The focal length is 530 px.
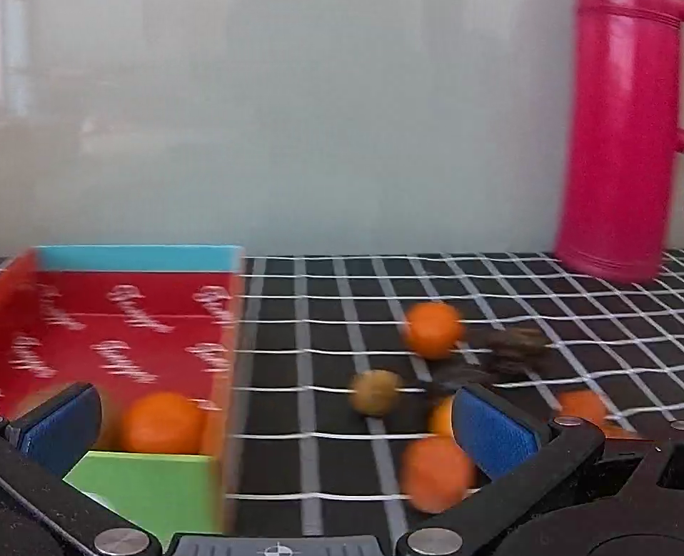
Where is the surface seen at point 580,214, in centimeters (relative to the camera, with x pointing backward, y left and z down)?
(-53.4, -26.0, -6.5)

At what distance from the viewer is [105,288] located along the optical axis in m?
0.388

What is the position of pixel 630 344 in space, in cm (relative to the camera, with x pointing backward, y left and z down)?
(-38.9, -23.8, 5.5)

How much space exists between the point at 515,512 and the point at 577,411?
22.7 cm

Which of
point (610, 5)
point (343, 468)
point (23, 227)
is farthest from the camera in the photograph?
point (23, 227)

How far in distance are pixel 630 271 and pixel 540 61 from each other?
25.3cm

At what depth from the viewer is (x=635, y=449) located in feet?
0.283

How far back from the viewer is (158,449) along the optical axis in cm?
21.6

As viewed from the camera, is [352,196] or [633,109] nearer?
[633,109]

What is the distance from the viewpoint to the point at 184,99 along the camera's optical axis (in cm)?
52.3

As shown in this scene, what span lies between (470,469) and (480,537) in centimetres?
18.5

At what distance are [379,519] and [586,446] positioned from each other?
163mm

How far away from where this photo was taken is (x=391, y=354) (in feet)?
1.221

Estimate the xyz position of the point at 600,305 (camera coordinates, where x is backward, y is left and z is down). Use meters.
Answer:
(-0.461, -0.245, 0.027)

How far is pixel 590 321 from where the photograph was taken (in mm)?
429

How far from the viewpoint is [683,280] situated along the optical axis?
0.521 m

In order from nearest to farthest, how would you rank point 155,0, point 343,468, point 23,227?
point 343,468 → point 155,0 → point 23,227

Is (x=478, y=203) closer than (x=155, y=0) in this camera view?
No

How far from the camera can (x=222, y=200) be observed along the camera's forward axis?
0.565m

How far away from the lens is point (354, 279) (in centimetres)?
50.3

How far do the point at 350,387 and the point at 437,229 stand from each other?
315 millimetres

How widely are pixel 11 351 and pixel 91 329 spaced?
66 millimetres
